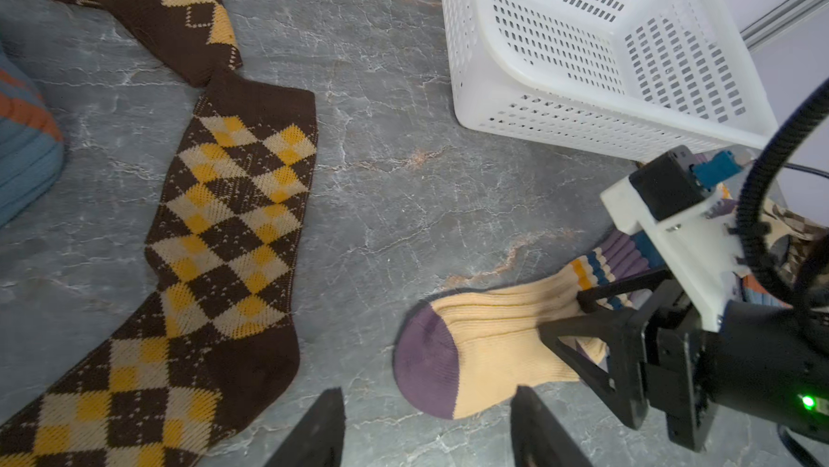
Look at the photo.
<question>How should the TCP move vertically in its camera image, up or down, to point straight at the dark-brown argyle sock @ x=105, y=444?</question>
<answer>It has to go down to point at the dark-brown argyle sock @ x=105, y=444.</answer>
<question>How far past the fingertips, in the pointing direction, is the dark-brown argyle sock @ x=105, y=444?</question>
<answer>2.7 centimeters more.</answer>
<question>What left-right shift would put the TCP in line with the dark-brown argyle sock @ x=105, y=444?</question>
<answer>Just about 14.8 centimeters left.</answer>
